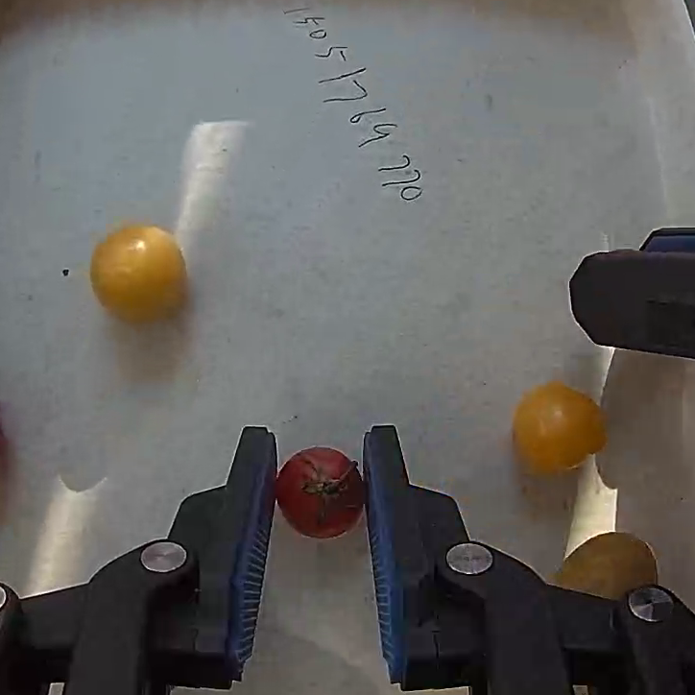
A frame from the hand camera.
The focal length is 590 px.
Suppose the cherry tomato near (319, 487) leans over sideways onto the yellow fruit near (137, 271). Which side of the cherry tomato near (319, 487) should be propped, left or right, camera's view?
left
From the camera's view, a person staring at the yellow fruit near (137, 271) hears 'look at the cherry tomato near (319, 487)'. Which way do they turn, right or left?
right
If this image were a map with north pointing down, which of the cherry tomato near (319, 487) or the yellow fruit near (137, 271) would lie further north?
the cherry tomato
